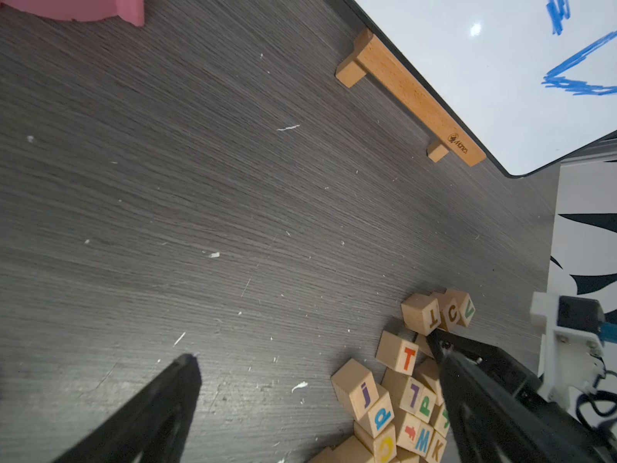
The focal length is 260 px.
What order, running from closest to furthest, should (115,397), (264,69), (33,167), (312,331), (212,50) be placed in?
(33,167) → (115,397) → (212,50) → (264,69) → (312,331)

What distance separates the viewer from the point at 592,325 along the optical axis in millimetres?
210

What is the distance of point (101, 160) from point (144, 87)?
0.052 m

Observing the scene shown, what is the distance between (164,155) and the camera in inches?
6.93

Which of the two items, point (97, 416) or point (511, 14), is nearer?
point (97, 416)

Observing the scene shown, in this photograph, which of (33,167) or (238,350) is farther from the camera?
(238,350)

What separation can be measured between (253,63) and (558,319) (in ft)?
1.083

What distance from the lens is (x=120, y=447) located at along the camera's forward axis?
63 mm

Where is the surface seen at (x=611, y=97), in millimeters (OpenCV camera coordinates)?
(305, -126, 250)

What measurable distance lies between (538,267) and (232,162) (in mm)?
666

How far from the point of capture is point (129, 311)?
0.168m

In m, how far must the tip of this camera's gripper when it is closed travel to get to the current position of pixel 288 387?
0.155

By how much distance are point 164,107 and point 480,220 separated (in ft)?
1.461

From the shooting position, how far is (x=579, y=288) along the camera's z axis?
58.1cm

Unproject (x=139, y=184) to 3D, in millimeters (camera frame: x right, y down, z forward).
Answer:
(-109, -29, 169)

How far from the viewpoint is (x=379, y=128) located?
0.285m

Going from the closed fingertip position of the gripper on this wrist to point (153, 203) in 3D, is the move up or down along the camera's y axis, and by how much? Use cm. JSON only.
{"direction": "up", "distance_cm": 6.5}

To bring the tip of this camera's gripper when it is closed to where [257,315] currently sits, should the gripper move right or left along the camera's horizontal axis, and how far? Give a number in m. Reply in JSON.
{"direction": "left", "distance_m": 0.043}

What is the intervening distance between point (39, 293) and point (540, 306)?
0.374 metres

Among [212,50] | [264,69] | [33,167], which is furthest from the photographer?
[264,69]

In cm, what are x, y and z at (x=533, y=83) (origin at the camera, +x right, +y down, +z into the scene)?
(21.7, -13.4, 24.1)

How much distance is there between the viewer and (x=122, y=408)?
0.230ft

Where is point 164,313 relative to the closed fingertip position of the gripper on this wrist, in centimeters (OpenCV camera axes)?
(-9.9, 0.4, 8.2)

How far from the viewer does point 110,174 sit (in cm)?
16.1

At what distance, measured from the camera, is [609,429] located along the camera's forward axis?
0.178 metres

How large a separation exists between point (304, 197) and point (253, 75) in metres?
0.102

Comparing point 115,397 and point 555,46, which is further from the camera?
point 555,46
